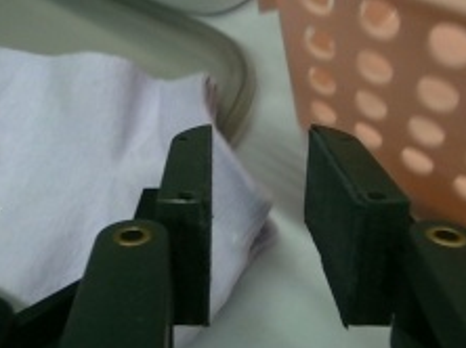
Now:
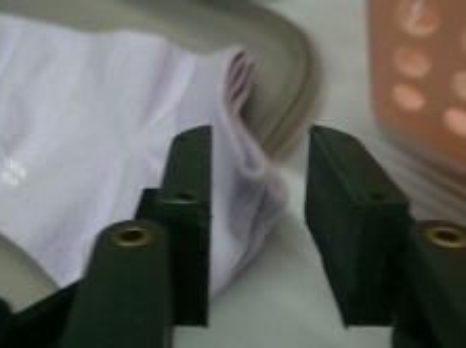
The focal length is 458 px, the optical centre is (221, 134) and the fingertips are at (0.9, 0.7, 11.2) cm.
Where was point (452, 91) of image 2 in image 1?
[356, 107]
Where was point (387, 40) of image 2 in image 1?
[301, 61]
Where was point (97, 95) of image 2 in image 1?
[65, 120]
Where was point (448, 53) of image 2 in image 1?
[347, 74]
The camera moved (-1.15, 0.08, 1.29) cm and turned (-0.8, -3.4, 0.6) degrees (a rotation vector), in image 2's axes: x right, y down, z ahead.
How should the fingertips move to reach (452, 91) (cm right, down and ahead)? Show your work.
In image 1: (356, 107)
Lens distortion: small
Without the rotation = (356, 107) rotated by (0.8, 3.4, -0.6) degrees = (386, 98)
Parallax in x = 386 - 452 = -66 px
Pixels from centre = 386 - 221 = 165 px
Depth = (focal length * move right - pixels from centre * move ahead) / parallax = (458 * (-1.15) - 165 * 1.29) / (-66) = (-526.7 - 212.85) / (-66) = -739.55 / (-66) = 11.2 cm
Right of the camera = (x - centre x) * depth / focal length = (452 - 221) * 11.2 / 458 = 5.6 cm
Down from the camera = (y - centre y) * depth / focal length = (91 - 134) * 11.2 / 458 = -1.1 cm
Offset = (right, down, depth) - fingertips = (5.6, -1.1, 11.2) - (0.9, 0.7, 11.2) = (4.7, -1.8, 0.0) cm
Is that point where the fingertips would close? maybe
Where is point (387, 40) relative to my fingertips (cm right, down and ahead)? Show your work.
In image 1: (301, 61)
Lens distortion: small
Without the rotation = (301, 61) rotated by (0.8, 3.4, -0.6) degrees = (329, 53)
Parallax in x = 329 - 387 = -58 px
Pixels from centre = 329 - 221 = 108 px
Depth = (focal length * move right - pixels from centre * move ahead) / parallax = (458 * (-1.15) - 108 * 1.29) / (-58) = (-526.7 - 139.32) / (-58) = -666.02 / (-58) = 11.5 cm
Right of the camera = (x - centre x) * depth / focal length = (387 - 221) * 11.5 / 458 = 4.2 cm
Down from the camera = (y - centre y) * depth / focal length = (40 - 134) * 11.5 / 458 = -2.4 cm
Offset = (right, down, depth) - fingertips = (4.2, -2.4, 11.5) - (0.9, 0.7, 11.2) = (3.3, -3.1, 0.3) cm
Is that point where the fingertips would close? no
